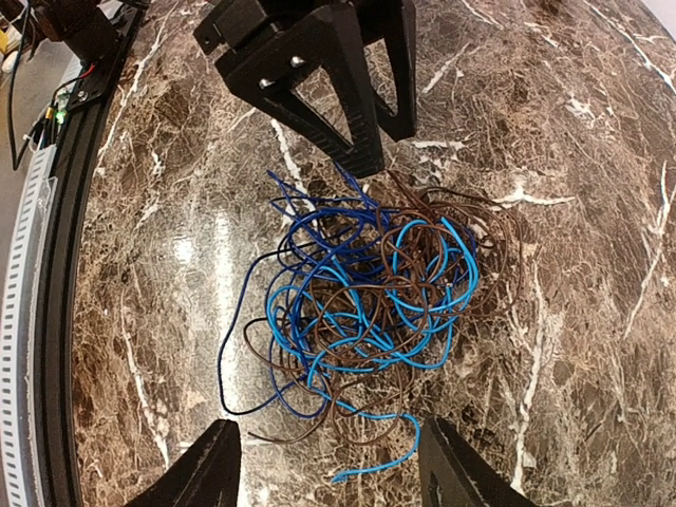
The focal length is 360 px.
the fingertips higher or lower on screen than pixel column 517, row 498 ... Higher.
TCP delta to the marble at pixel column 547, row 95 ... Right 0.187m, then up 0.102m, then forward 0.224m.
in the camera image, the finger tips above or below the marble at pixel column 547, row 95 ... Below.
